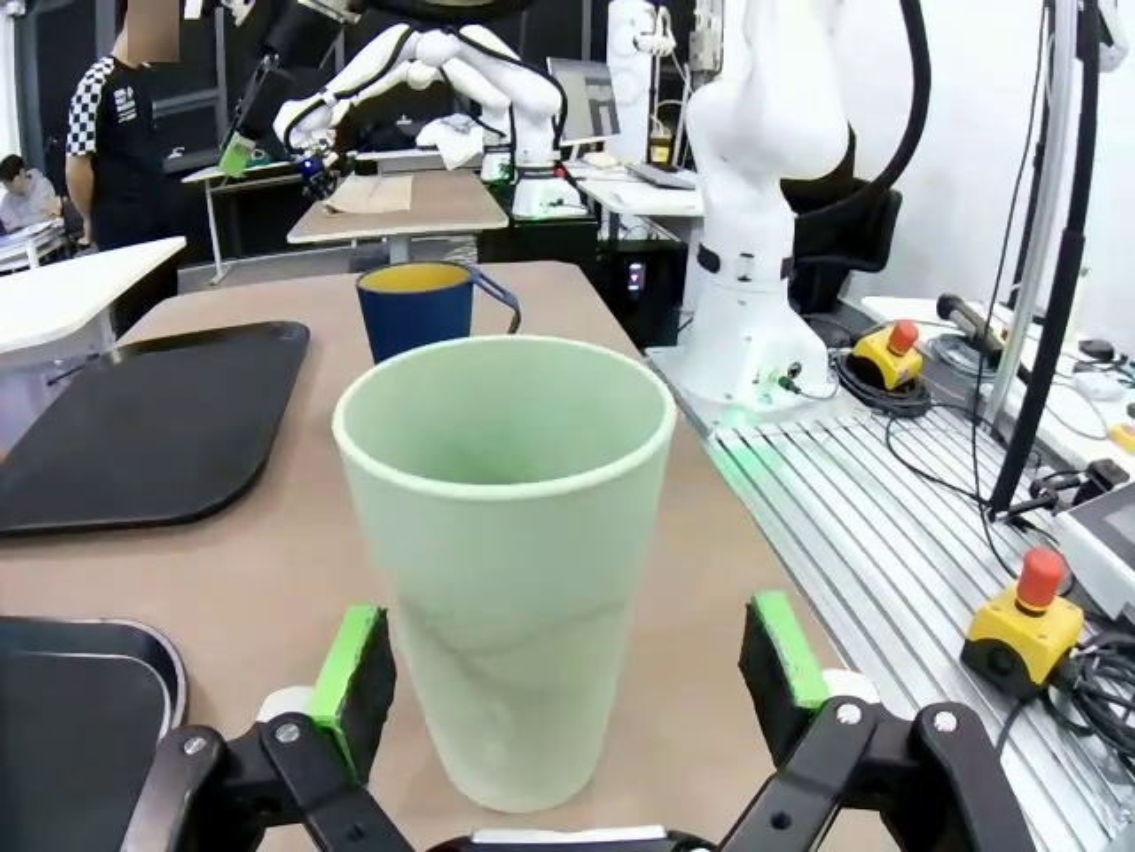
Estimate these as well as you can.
- If y increases upward from the bottom of the image, is the y of the green tumbler minus the y of the blue cup positive or negative?
A: negative
B: positive
- A
- Flicking between left and right images of a stereo camera here, which would appear to jump more: the blue cup or the green tumbler?
A: the green tumbler
B: the blue cup
- A
